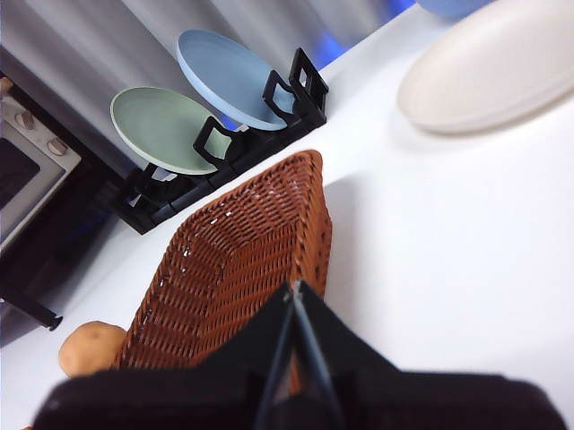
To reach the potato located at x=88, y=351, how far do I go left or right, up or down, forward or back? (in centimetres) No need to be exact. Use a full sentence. The fingertips need to go 18 centimeters to the left, 17 centimeters down and 19 centimeters forward.
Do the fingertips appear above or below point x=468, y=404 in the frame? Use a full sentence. The fingertips appear above point x=468, y=404 in the frame.
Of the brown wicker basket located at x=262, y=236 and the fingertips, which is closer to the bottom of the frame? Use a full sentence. The fingertips are closer to the bottom edge than the brown wicker basket located at x=262, y=236.
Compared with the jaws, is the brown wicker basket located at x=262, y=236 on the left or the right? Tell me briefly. I'm going with left.
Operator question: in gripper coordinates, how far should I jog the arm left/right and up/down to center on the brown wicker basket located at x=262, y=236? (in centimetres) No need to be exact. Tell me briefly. It's 4 centimeters to the left and 11 centimeters down.
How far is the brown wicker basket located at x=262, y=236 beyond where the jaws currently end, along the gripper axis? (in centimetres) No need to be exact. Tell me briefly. It's 30 centimeters.
